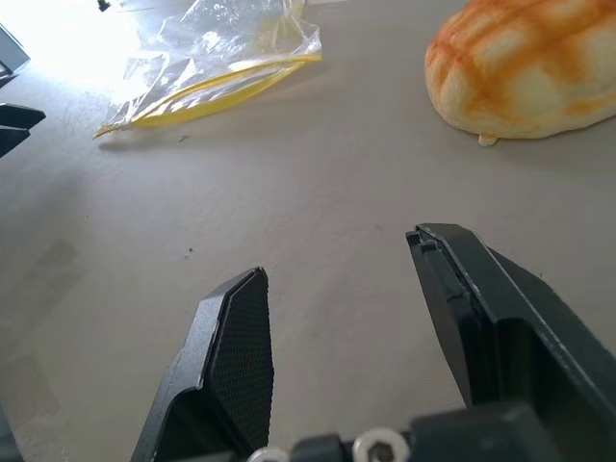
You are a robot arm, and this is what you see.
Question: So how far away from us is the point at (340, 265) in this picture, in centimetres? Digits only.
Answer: 16.4

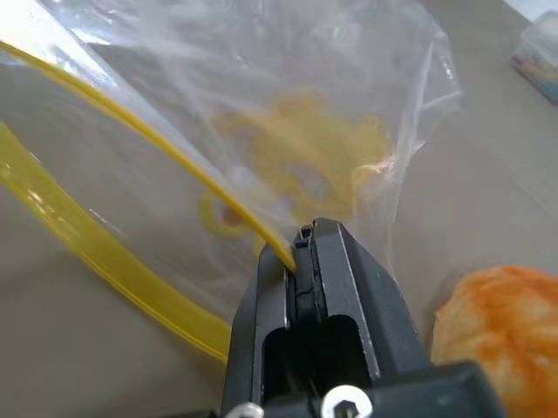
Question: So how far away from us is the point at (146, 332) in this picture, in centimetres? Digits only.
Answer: 12.0

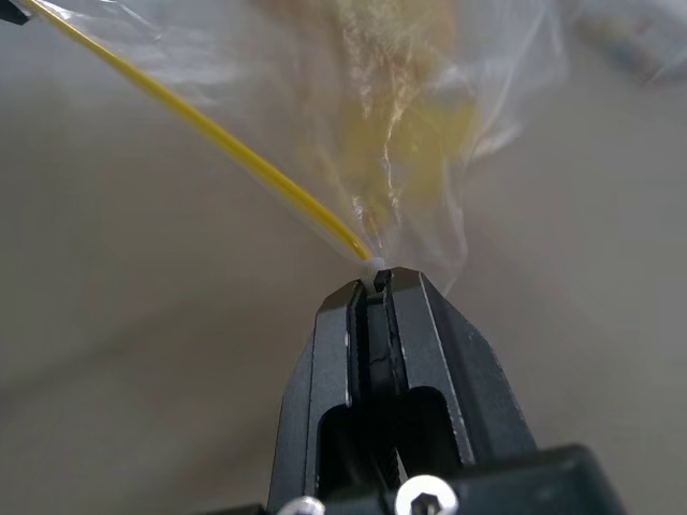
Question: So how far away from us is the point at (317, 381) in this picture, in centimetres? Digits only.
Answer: 6.6

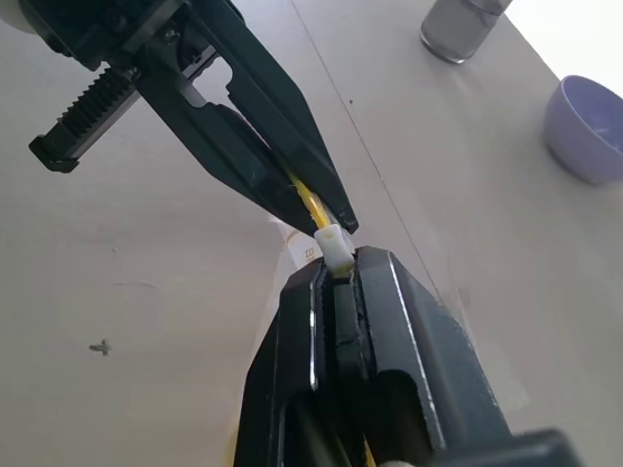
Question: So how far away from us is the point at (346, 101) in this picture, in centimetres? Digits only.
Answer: 38.7

